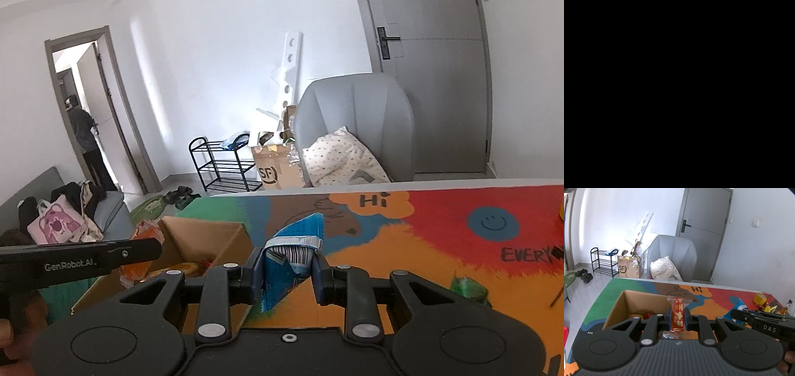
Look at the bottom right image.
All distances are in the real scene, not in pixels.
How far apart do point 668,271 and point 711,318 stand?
0.709 m

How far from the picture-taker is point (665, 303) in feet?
0.935

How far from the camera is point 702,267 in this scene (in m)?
2.102

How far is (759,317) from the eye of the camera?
0.395ft

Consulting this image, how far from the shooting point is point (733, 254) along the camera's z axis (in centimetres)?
144.9

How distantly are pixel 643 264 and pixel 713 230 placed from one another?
1.421 m

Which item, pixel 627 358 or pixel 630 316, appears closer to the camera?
pixel 627 358

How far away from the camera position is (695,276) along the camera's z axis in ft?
7.212

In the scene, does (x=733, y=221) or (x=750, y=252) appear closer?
(x=750, y=252)

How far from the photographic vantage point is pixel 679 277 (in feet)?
3.394

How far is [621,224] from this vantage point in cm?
152.5

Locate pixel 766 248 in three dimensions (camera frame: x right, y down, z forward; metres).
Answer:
(0.928, -0.385, 0.802)

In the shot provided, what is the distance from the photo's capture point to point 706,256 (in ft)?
6.489

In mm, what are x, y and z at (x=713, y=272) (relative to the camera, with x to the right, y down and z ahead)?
(726, -265, 2112)

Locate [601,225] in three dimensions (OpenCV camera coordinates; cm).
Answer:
(-149.9, -116.0, 146.1)

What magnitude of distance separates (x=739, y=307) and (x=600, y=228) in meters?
2.407

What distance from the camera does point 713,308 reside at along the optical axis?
1.399 ft

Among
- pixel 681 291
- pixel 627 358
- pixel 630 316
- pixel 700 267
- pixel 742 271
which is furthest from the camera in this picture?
pixel 700 267

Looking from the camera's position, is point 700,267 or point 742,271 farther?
point 700,267

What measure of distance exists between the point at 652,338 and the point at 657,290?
411 millimetres

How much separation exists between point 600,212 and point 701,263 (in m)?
2.358

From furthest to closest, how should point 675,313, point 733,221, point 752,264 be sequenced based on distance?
point 733,221
point 752,264
point 675,313

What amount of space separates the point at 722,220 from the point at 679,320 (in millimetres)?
2085
